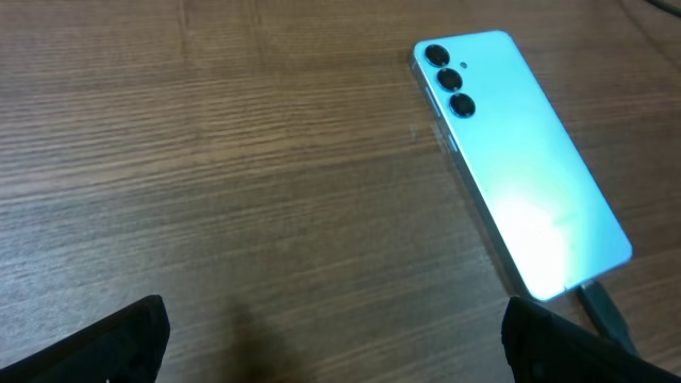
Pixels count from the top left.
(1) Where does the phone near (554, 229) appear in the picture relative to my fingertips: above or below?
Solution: above
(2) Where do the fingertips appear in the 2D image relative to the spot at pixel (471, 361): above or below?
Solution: above
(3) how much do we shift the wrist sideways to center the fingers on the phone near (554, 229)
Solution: 10.7 cm right
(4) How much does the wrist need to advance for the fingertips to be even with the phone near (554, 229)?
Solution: 7.4 cm
